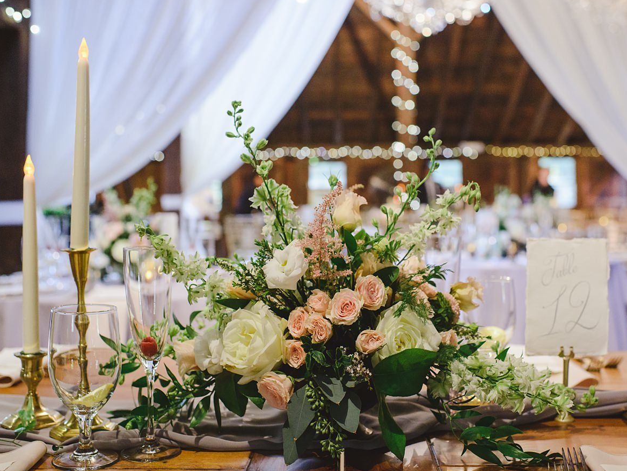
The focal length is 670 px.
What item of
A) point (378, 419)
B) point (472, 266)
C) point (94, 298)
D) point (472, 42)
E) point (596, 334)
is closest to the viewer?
point (378, 419)

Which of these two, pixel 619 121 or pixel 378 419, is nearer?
pixel 378 419

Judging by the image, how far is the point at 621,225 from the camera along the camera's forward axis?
31.7 ft

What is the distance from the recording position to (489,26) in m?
11.6

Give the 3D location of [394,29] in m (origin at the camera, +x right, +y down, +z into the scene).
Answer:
(1.42, -3.59, 11.58)

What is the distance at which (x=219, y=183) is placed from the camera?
13.4m

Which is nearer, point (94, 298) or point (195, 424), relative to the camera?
point (195, 424)

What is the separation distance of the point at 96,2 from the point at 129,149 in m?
0.62

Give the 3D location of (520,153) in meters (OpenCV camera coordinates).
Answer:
(4.35, -1.72, 13.82)

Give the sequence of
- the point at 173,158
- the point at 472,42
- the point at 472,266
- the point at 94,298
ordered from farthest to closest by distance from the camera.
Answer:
the point at 472,42, the point at 173,158, the point at 472,266, the point at 94,298

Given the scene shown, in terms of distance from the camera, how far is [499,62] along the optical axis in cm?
1237

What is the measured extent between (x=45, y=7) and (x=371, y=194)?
414 inches

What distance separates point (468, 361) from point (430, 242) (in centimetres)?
46

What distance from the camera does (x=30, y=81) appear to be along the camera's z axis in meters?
3.00

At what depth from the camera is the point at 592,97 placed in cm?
333

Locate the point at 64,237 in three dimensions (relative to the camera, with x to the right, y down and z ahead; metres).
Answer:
(-1.13, 0.01, 3.11)

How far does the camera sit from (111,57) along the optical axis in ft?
9.10

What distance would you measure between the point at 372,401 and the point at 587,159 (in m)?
14.3

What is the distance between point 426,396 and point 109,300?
174 cm

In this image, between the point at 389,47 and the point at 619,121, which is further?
the point at 389,47

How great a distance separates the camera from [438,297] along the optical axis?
991 mm

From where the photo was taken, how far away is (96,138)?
115 inches

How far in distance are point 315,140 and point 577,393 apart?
13067 millimetres
